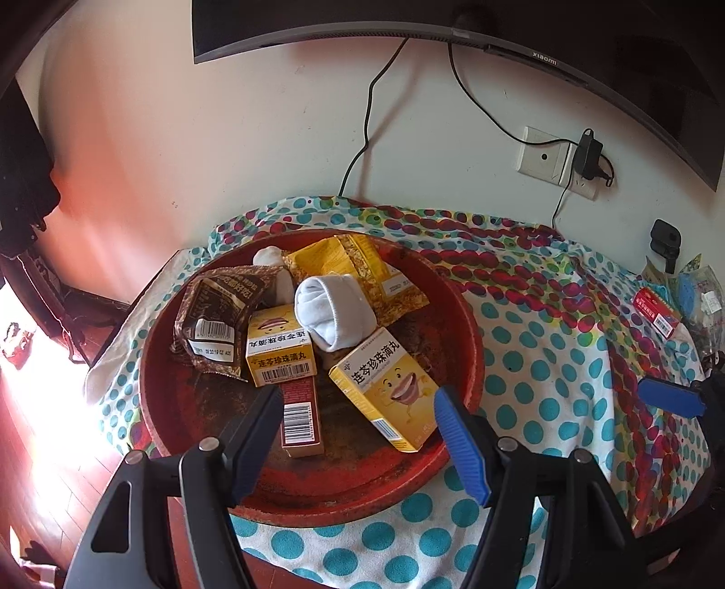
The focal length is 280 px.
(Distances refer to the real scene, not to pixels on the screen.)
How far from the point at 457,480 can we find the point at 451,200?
17.05 inches

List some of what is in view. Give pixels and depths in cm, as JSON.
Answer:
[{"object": "white barcode label", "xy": [215, 330], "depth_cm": 21.0}]

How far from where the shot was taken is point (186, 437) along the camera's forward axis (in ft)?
0.64

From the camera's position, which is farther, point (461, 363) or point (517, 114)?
point (517, 114)

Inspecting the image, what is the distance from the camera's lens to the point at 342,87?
33.3cm

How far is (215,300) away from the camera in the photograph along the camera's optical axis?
0.23 metres

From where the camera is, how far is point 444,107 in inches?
12.93

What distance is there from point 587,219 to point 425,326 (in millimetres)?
430

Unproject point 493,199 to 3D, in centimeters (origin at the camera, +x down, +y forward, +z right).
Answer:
(-20.1, 42.2, 24.0)

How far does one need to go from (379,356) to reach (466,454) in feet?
0.42

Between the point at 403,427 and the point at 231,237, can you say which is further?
the point at 231,237

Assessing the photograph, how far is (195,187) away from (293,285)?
467mm

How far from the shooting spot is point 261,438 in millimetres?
81

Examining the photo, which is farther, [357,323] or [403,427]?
[357,323]

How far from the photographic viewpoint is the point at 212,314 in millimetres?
218

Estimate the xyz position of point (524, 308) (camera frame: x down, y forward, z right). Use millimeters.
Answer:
(-6, 318, 218)

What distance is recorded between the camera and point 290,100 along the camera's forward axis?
1.178 ft

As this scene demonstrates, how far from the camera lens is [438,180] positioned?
16.72 inches
